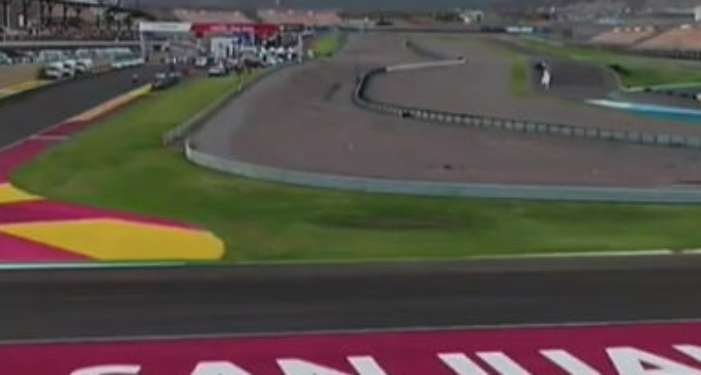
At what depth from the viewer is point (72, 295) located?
24315 mm

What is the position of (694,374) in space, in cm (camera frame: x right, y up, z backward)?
(529, -288, -1923)

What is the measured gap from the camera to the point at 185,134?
186ft

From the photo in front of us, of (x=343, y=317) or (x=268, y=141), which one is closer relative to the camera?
(x=343, y=317)

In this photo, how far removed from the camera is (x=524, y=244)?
1189 inches

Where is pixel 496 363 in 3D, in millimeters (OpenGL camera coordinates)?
(2328, -2804, -19696)

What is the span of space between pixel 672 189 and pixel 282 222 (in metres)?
12.4

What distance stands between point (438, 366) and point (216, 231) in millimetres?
13827

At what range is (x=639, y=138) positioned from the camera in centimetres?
5491

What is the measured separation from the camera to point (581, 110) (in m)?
76.0

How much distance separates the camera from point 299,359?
19.7 metres

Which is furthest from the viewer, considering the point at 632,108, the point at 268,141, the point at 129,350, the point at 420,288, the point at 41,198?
the point at 632,108

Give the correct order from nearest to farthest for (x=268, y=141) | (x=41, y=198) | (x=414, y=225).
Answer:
(x=414, y=225)
(x=41, y=198)
(x=268, y=141)

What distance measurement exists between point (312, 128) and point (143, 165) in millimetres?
16592

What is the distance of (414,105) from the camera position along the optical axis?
3097 inches

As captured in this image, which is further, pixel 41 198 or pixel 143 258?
pixel 41 198

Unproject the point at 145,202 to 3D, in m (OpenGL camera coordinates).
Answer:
(-6.36, -0.45, -37.74)

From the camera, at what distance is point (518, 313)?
75.3 ft

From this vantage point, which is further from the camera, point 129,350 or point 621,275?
point 621,275

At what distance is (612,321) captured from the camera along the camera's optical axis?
2251 centimetres

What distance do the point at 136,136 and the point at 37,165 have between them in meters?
10.1

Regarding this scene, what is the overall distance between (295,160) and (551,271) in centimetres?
2301

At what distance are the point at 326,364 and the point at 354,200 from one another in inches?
719
